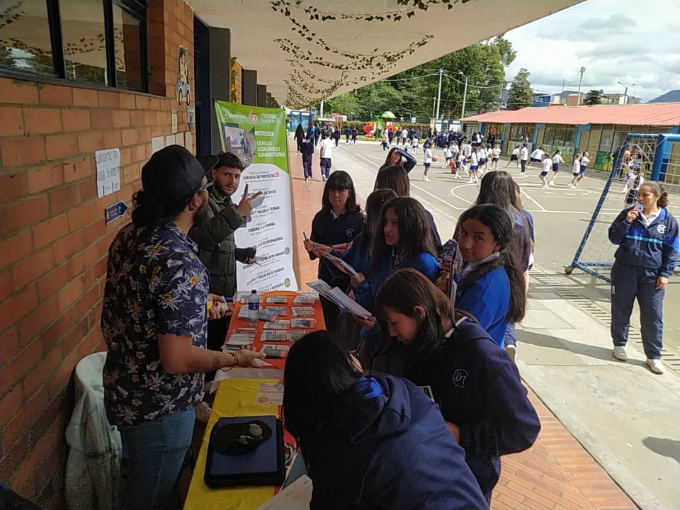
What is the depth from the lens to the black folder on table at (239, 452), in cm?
173.5
